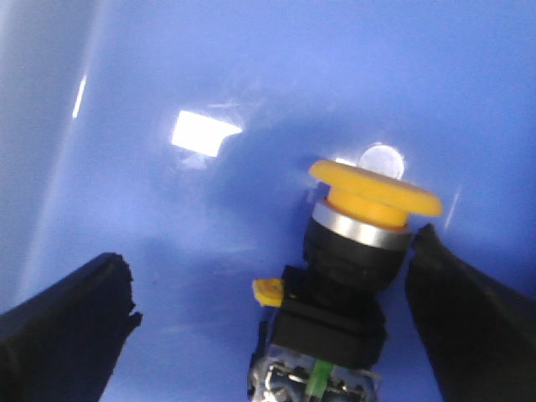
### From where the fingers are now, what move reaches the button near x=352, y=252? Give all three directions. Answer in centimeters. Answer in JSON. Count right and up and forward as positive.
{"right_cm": 2.4, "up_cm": 1.3, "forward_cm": 0.4}

